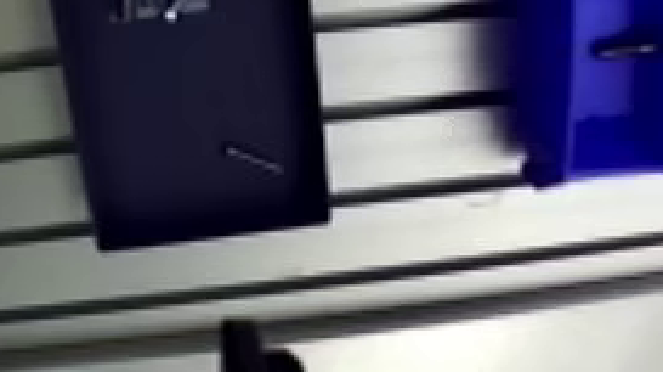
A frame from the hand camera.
Prompt: The surface at <42, 292> — depth in mm? A rough figure will do.
Response: approximately 516 millimetres

Prompt: Guess how far the surface at <579, 266> is from the lens. Use mm. A rough figure will do.
Response: approximately 563 millimetres

Prompt: what depth is the surface at <292, 166> at
Use mm. A rough figure will do.
Response: approximately 505 millimetres

Prompt: How far is the surface at <195, 154> from me, looking through this camera in mm? A rough figure will do.
Response: approximately 494 millimetres

